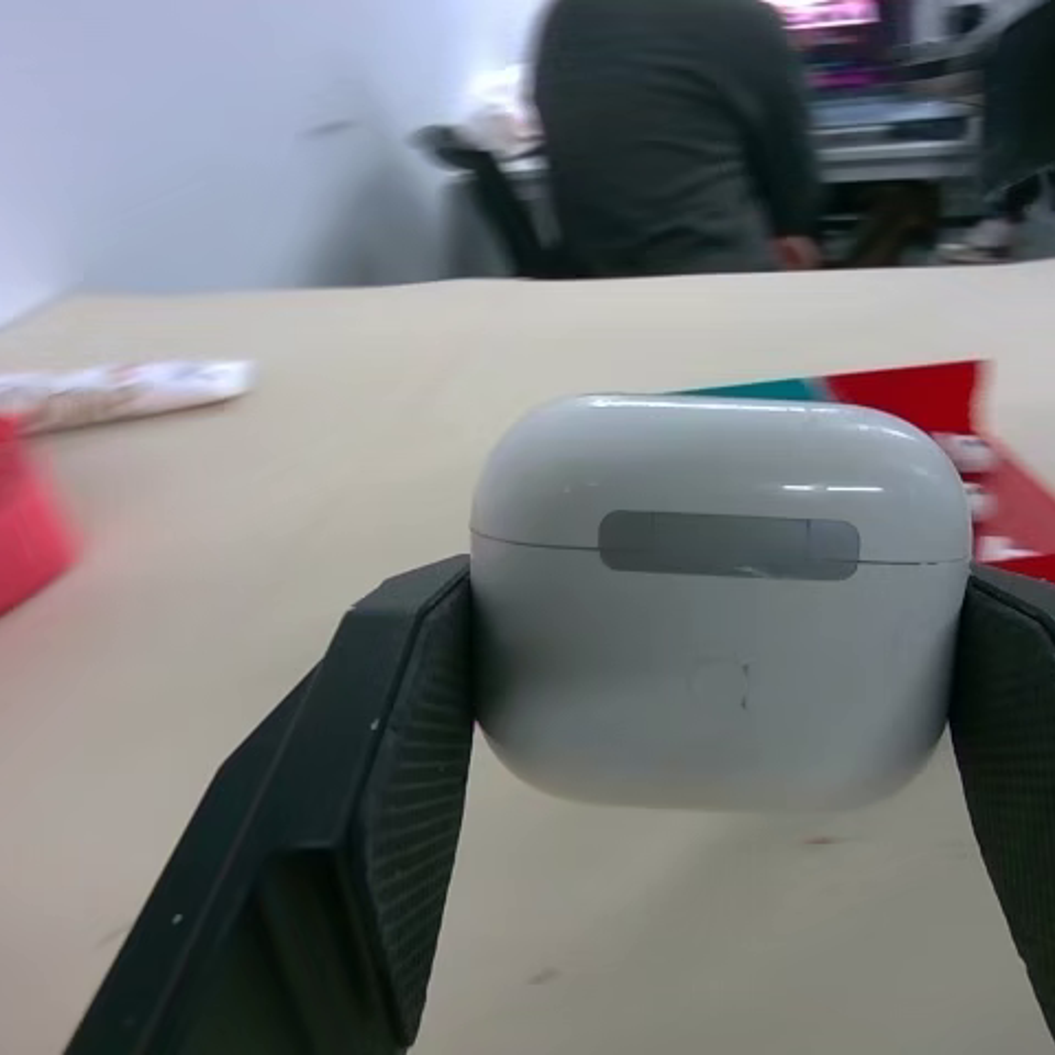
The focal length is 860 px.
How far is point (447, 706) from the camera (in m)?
0.083
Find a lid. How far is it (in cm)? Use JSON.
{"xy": [873, 493], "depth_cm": 8.3}
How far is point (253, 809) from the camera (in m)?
0.061
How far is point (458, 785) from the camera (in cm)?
8.6
